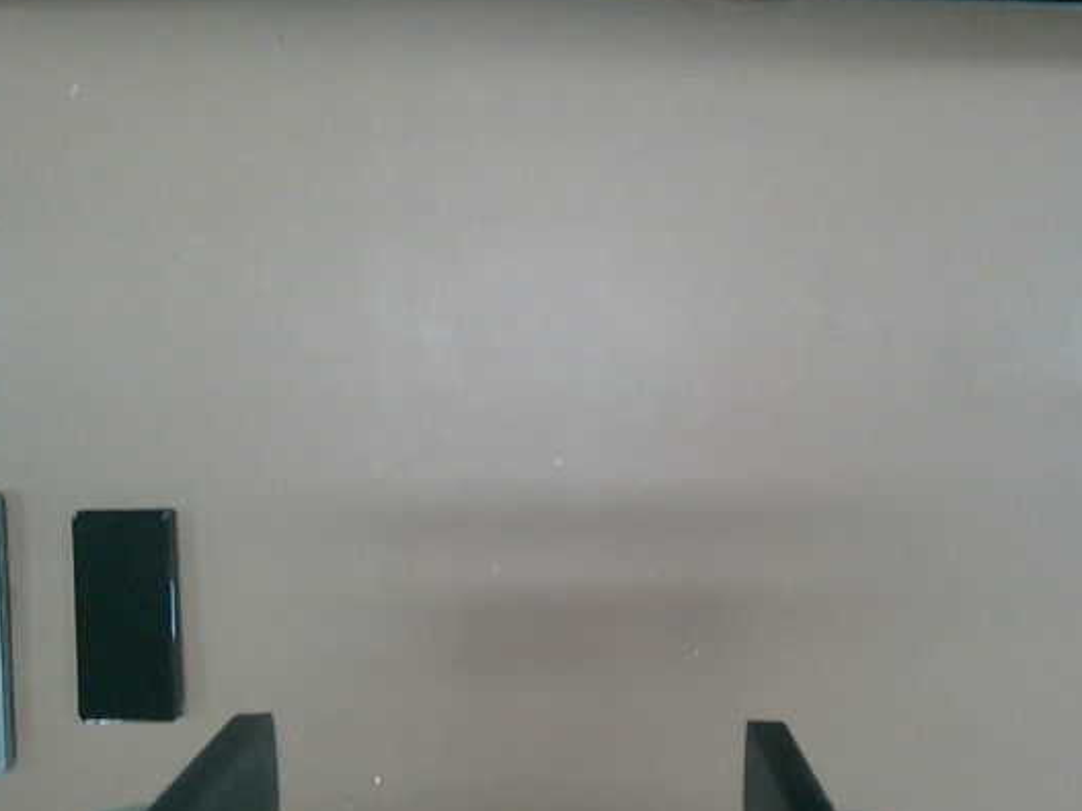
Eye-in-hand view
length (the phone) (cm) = 15.8
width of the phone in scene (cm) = 7.7
